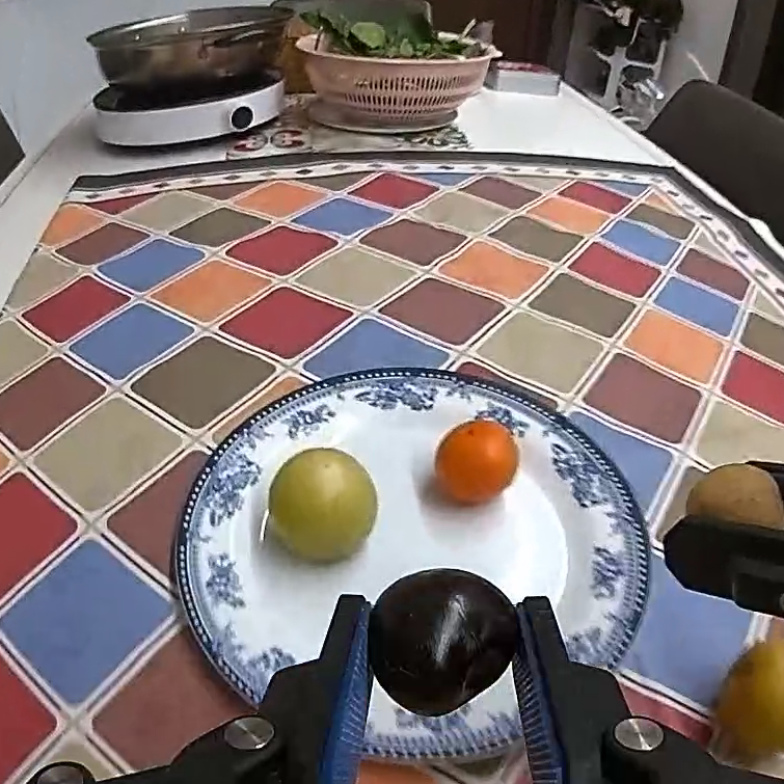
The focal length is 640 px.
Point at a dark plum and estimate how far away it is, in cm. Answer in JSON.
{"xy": [440, 630], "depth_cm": 10.4}
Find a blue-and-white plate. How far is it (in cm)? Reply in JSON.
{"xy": [562, 537], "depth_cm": 30.5}
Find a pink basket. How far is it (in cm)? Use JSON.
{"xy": [388, 91], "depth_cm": 64.0}
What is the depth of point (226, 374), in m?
0.373
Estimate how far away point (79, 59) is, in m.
1.361
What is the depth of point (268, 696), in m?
0.090
